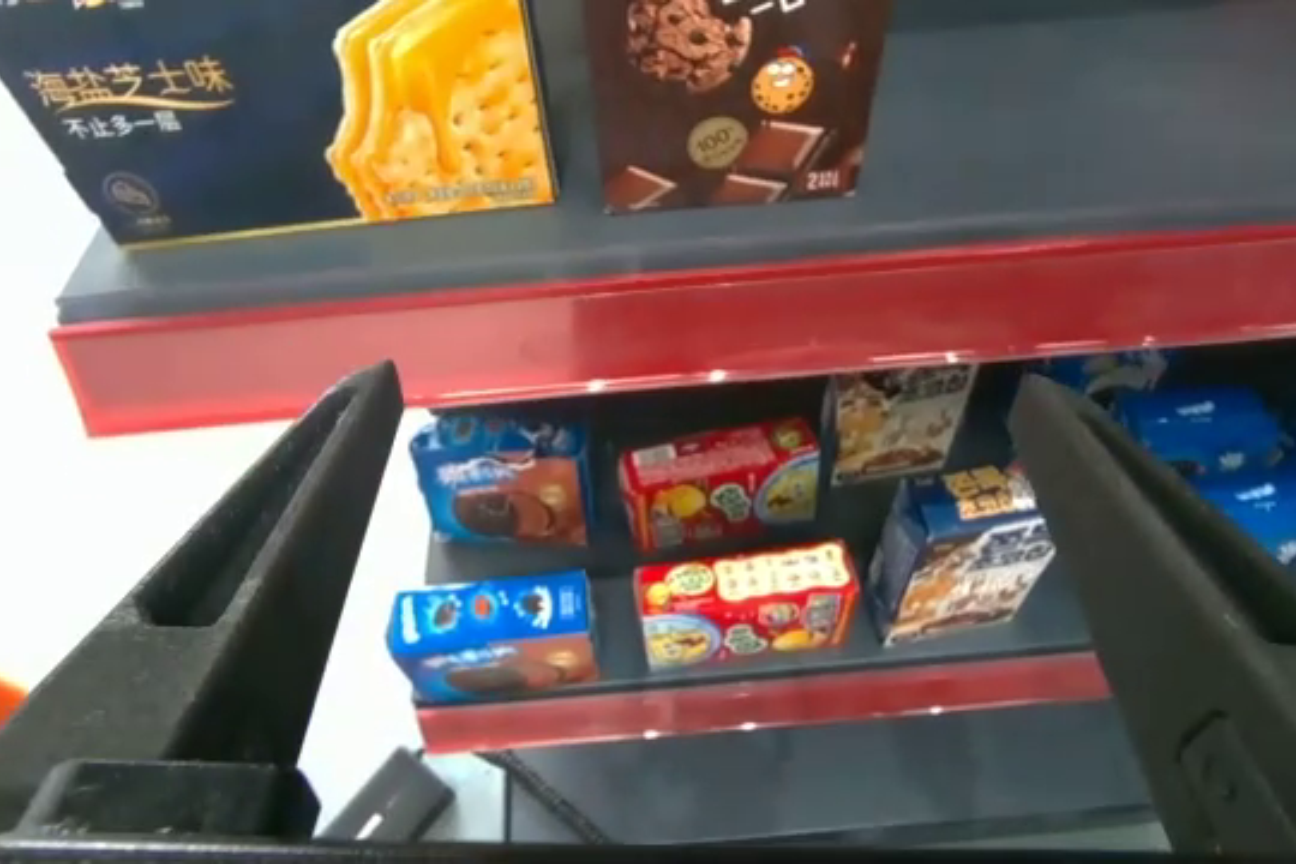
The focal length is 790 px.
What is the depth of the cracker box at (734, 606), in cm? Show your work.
Actual size ≈ 15.2 cm
Opposite edges: (642, 619), (856, 591)
Size in the image = √((856 - 642)² + (619 - 591)²) = 216 px
Distance = focal length · actual size / size in the image = 790 · 15.2 / 216 = 55.6 cm
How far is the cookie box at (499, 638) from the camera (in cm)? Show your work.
Actual size ≈ 13.5 cm
Opposite edges: (391, 650), (589, 629)
Size in the image = √((589 - 391)² + (650 - 629)²) = 199 px
Distance = focal length · actual size / size in the image = 790 · 13.5 / 199 = 53.6 cm
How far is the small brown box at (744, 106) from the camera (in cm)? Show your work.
Actual size ≈ 9.3 cm
Opposite edges: (598, 106), (872, 106)
Size in the image = 872 - 598 = 274 px
Distance = focal length · actual size / size in the image = 790 · 9.3 / 274 = 26.8 cm
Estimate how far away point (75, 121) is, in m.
0.25
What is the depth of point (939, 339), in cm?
29.3
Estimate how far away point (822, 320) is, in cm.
28.7
